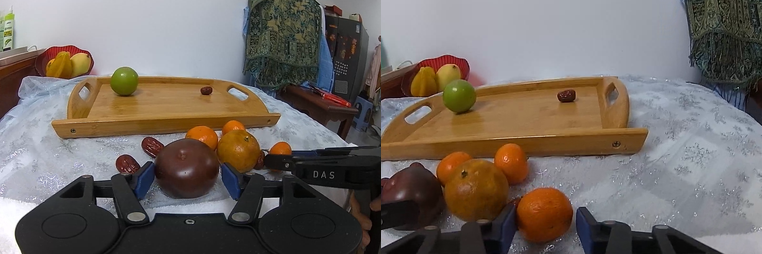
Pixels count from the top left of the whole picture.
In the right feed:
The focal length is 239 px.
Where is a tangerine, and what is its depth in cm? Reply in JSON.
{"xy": [544, 213], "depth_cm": 12.5}
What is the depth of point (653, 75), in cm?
68.9
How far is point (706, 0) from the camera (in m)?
0.47
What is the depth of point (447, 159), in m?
0.22
